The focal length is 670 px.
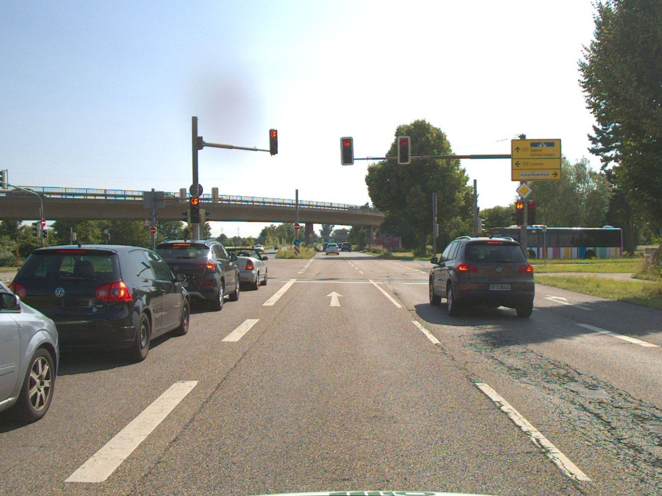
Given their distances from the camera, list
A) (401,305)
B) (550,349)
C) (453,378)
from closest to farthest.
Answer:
(453,378)
(550,349)
(401,305)

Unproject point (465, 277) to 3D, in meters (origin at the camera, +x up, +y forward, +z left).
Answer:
(-0.57, 13.72, -2.78)

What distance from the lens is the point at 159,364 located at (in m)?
8.53

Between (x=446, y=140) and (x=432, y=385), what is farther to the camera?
(x=446, y=140)

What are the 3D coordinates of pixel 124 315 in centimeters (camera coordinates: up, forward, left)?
(-79, 827, 254)

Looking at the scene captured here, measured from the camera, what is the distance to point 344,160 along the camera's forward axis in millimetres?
33764

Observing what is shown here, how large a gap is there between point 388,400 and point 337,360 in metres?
2.30

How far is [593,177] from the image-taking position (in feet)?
223

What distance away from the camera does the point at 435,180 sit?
7304 cm

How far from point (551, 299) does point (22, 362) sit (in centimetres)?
1623

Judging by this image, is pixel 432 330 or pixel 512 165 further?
pixel 512 165

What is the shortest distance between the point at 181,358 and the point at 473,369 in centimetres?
379

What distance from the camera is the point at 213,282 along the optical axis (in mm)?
14528

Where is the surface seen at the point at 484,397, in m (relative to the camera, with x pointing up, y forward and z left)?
(-1.42, 6.59, -1.52)

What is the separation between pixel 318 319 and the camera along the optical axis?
13.4 metres

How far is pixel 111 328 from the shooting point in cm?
820

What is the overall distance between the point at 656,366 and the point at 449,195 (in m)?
64.7

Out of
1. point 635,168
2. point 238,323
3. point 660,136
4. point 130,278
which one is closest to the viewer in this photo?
point 130,278

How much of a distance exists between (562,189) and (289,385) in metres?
67.1

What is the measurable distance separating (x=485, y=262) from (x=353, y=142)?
2078 cm

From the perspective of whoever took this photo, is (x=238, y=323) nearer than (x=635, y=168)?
Yes

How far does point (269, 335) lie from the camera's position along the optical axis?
438 inches

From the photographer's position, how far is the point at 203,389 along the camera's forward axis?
7067 mm
